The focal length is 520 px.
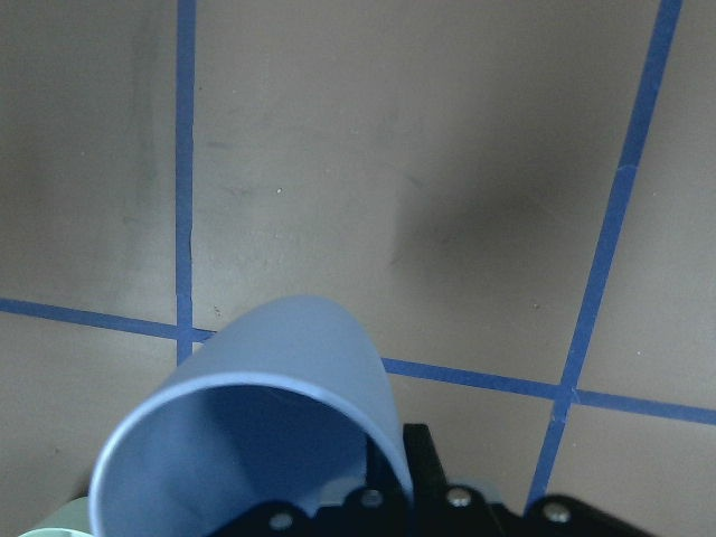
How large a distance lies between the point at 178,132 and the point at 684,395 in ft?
1.074

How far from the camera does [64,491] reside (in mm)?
381

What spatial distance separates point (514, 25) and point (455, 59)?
3.2 cm

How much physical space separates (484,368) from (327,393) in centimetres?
21.0

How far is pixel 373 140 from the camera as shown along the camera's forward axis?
0.915 ft

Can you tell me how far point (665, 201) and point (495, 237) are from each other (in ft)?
0.290

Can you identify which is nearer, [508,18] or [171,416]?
[171,416]

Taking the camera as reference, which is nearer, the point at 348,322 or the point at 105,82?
the point at 348,322

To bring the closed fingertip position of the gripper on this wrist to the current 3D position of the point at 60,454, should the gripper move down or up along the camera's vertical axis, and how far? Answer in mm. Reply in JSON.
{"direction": "down", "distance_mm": 76}

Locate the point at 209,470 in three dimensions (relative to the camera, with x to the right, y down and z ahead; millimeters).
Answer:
(-51, 68, 176)

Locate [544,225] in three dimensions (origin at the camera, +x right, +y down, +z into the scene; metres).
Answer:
(0.100, -0.023, 0.282)

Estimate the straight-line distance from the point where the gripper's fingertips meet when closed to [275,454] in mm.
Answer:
60

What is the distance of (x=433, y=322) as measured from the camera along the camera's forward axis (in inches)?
12.09

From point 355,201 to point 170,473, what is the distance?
174mm

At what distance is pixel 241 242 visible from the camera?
12.03 inches

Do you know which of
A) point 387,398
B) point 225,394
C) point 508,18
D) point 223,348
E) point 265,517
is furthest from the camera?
point 508,18

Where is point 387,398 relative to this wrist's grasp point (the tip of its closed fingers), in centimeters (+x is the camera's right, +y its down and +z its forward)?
(-0.3, -1.6, 0.7)

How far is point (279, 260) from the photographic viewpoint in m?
0.306

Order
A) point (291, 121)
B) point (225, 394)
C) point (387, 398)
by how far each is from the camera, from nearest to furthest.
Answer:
point (387, 398) → point (225, 394) → point (291, 121)

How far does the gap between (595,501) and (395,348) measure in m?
0.165

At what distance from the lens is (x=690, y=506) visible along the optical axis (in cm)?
32.5

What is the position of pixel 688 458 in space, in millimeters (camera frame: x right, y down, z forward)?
(200, 116, 315)

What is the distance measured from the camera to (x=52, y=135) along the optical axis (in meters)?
0.299

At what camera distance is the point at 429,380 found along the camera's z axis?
319 millimetres

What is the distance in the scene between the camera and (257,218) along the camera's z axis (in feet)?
0.984

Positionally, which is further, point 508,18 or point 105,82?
point 105,82

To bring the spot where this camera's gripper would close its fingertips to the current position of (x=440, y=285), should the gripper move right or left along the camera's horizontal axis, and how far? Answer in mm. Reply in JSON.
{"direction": "right", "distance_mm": 34}
